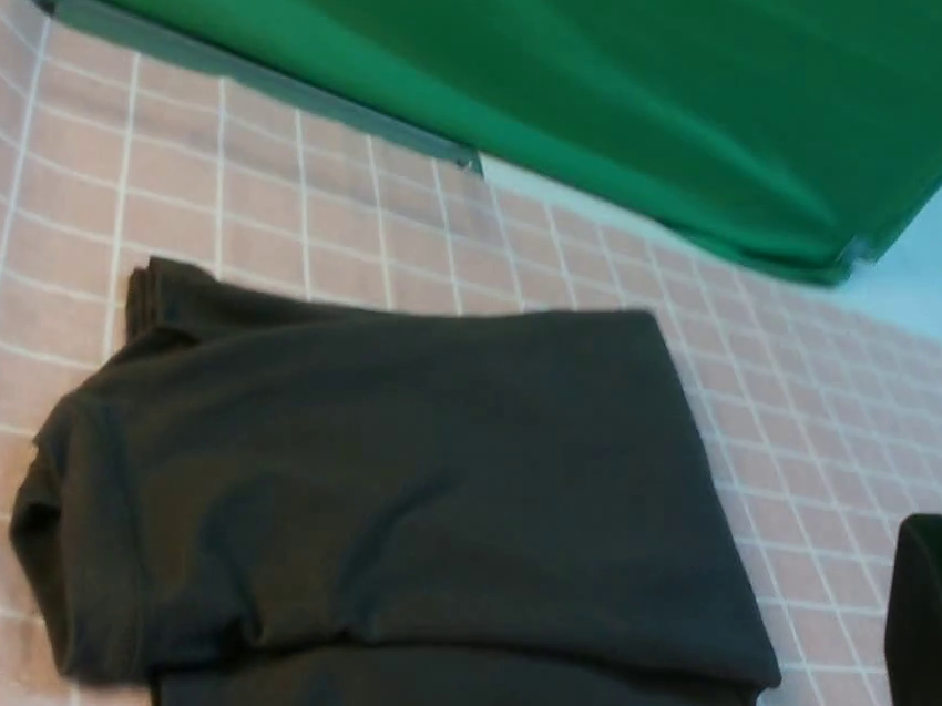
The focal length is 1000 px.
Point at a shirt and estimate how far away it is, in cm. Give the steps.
Pixel: (384, 482)
Edges: (18, 491), (716, 491)
Apparent size = 716 - 18 = 698 px
Actual size: about 34.5 cm
Distance = focal length * actual size / apparent size = 1000 * 34.5 / 698 = 49.4 cm
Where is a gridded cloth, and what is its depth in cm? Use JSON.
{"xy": [327, 227], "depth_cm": 56.8}
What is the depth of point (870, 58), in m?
0.74
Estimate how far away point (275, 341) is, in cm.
46.5
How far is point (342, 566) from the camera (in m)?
0.42
